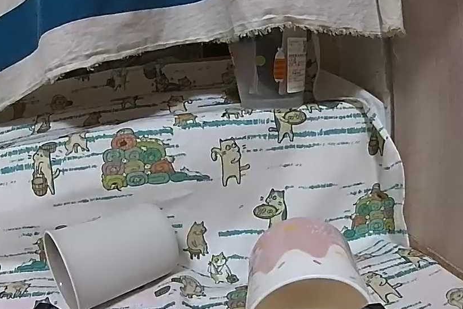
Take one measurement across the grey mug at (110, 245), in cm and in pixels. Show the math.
True size ≈ 7.3 cm
Edge pixels: (97, 217), (131, 291)
Size in the image = √((131 - 97)² + (291 - 217)²) = 81 px
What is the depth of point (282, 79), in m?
0.340
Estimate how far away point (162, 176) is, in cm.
35.4
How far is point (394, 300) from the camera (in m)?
0.270
